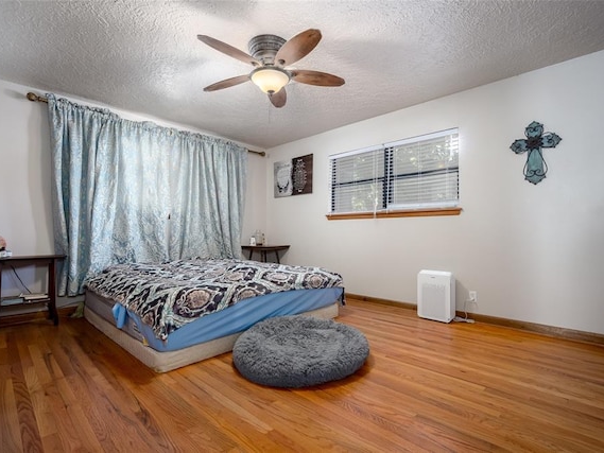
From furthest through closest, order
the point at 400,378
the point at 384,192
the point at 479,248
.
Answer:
the point at 384,192 > the point at 479,248 > the point at 400,378

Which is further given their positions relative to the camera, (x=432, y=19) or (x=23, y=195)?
(x=23, y=195)

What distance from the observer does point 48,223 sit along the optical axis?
327 centimetres

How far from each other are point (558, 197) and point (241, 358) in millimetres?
2893

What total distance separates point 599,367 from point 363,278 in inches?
92.0

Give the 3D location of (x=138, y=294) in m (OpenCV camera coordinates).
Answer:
(-1.20, 0.50, 2.28)

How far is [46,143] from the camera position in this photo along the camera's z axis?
3268 mm

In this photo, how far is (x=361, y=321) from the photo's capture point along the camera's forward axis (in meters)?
3.02

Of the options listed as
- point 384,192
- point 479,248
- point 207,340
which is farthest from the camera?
point 384,192

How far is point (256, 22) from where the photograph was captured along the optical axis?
2.15 meters

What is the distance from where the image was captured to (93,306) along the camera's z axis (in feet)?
9.96

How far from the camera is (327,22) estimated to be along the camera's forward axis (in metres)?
2.14

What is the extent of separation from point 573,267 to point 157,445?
3185 mm

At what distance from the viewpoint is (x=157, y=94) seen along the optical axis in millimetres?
3312

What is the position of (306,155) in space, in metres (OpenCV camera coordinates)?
(0.07, -1.10, 4.75)

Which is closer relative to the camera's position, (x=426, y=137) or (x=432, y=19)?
(x=432, y=19)

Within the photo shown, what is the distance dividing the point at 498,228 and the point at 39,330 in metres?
4.36

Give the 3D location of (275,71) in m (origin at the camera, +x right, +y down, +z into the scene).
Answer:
(-0.20, -1.16, 2.29)

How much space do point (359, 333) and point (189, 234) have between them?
9.32ft

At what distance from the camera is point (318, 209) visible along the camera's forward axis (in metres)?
4.56

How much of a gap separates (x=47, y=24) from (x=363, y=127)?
3.19 metres

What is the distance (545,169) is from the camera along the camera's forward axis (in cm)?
267
